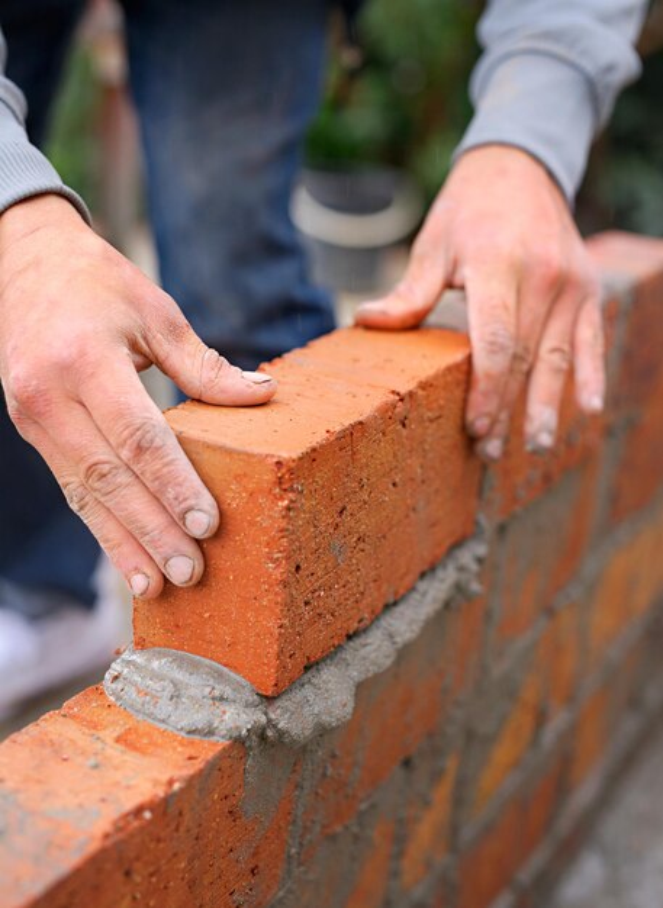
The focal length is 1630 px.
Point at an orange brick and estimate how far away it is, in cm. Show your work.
Location: (324, 499)
Edges: (205, 656), (449, 334)
Span in the image = √((449 - 205)² + (656 - 334)²) = 404 px
Actual span ≈ 16.5 cm
Depth = focal length × actual span / span in the image = 1630 × 16.5 / 404 = 66.6 cm
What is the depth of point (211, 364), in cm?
66.5
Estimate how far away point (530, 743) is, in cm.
97.3
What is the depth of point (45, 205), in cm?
68.5
